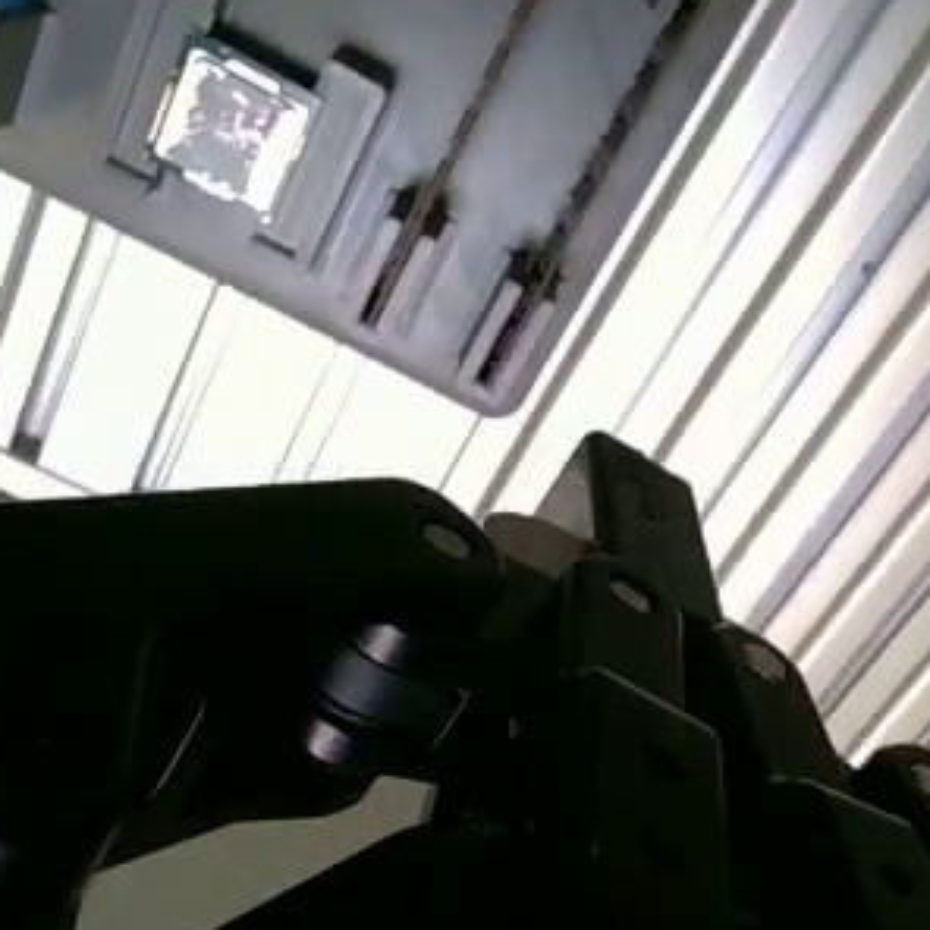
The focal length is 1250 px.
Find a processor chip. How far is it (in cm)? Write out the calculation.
Position in the image: (234, 120)
Opposite edges: (168, 95), (294, 159)
Apparent size = √((294 - 168)² + (159 - 95)²) = 141 px
Real size ≈ 3.6 cm
Depth = focal length · real size / apparent size = 1250 · 3.6 / 141 = 31.9 cm
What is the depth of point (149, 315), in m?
0.37
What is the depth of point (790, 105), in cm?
33.3
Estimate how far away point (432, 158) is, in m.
0.34
